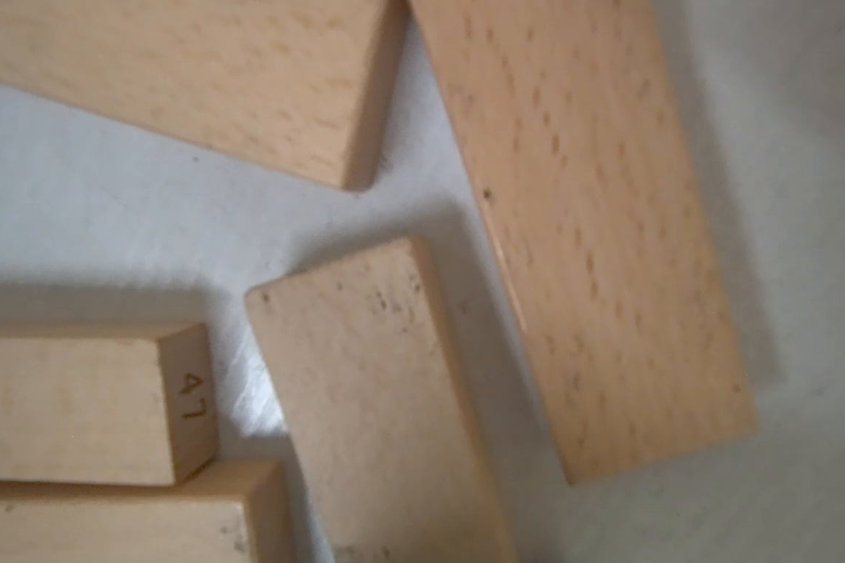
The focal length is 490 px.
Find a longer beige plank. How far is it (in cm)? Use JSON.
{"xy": [566, 184], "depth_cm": 7.5}
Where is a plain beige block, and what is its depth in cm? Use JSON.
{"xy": [391, 428], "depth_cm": 8.2}
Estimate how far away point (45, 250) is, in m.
0.092
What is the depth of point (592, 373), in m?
0.080
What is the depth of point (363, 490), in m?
0.085
